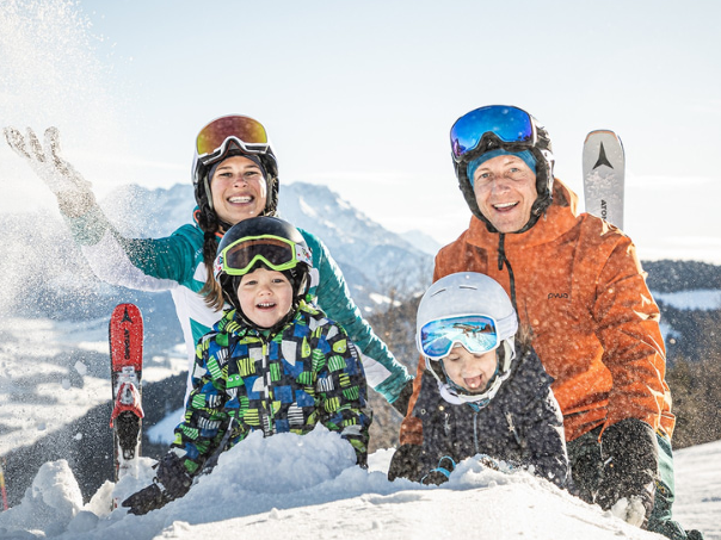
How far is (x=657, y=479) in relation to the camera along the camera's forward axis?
9.39ft

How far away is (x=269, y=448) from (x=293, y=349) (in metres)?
0.78

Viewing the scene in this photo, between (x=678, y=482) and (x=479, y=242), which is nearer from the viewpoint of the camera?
(x=479, y=242)

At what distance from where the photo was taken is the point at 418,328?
3.36 m

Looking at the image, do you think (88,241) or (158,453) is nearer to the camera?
(88,241)

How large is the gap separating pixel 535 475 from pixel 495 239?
1.35 meters

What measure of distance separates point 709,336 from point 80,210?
4780cm

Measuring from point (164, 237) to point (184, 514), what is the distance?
7.53 ft

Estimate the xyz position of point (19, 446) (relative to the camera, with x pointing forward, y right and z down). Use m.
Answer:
(70.22, -36.54, 18.94)

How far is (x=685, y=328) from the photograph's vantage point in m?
58.7

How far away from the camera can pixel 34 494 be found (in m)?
4.48

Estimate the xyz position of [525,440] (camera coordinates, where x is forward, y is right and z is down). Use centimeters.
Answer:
(306, 76, 78)

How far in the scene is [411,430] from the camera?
11.2ft

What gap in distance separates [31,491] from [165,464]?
2230 mm

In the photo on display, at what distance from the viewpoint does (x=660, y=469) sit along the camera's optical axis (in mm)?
3013

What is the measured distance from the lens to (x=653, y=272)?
68.9m

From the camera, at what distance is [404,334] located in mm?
29676

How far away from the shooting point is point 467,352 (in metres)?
3.22

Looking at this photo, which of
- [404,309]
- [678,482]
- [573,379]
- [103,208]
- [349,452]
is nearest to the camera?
[349,452]

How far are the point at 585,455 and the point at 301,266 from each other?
1724mm

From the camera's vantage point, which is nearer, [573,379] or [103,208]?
[573,379]

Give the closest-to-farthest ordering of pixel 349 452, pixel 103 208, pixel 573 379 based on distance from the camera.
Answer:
pixel 349 452 < pixel 573 379 < pixel 103 208

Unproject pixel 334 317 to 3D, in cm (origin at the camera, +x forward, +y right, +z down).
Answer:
(448, -17, 32)
